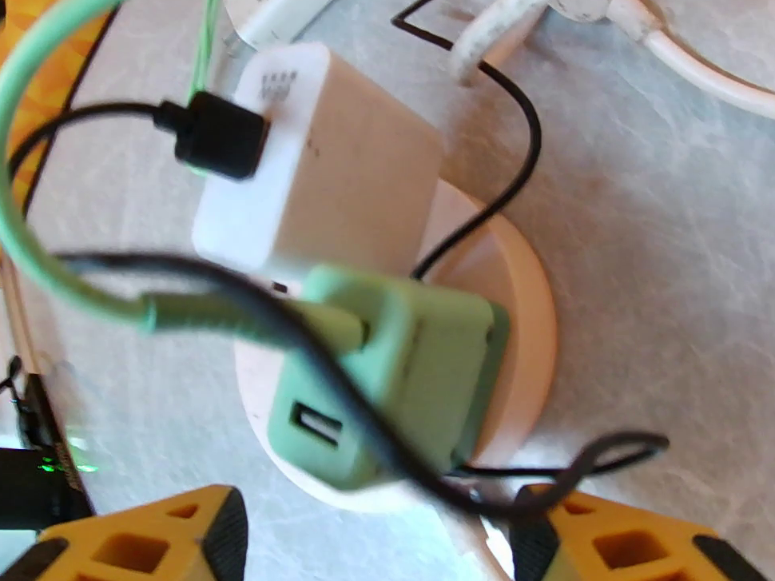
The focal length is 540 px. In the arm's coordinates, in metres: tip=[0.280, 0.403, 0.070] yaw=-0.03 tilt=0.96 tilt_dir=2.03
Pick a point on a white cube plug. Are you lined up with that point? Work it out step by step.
White cube plug: pixel (327, 165)
Where the gripper would land, going straight down: (468, 464)
Offset right in the picture: about -0.006 m
Offset up in the picture: about 0.065 m
Picture right, in the arm's axes = (cos(yaw), sin(yaw)) = (cos(-0.03), sin(-0.03)) = (1.000, -0.030)
Picture up, in the arm's axes = (-sin(yaw), cos(yaw)) = (0.030, 1.000)
Move = offset right * picture right + offset up * picture up = -0.006 * (1.000, -0.030) + 0.065 * (0.030, 1.000) = (-0.004, 0.065) m
Target = tip + move = (0.280, 0.403) + (-0.004, 0.065) = (0.276, 0.468) m
Distance to move = sqrt((-0.004)^2 + 0.065^2) = 0.065 m
Lined up (within 0.02 m)? 0.065 >= 0.02, so no
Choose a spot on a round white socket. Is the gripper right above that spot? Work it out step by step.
Round white socket: pixel (528, 340)
Where the gripper would land, going straight down: (468, 464)
Offset right in the picture: about 0.015 m
Offset up in the picture: about 0.031 m
Picture right, in the arm's axes = (cos(yaw), sin(yaw)) = (cos(-0.03), sin(-0.03)) = (1.000, -0.030)
Picture up, in the arm's axes = (-sin(yaw), cos(yaw)) = (0.030, 1.000)
Move = offset right * picture right + offset up * picture up = 0.015 * (1.000, -0.030) + 0.031 * (0.030, 1.000) = (0.016, 0.031) m
Target = tip + move = (0.280, 0.403) + (0.016, 0.031) = (0.296, 0.434) m
Distance to move = sqrt(0.016^2 + 0.031^2) = 0.035 m
Lined up (within 0.02 m)? 0.035 >= 0.02, so no
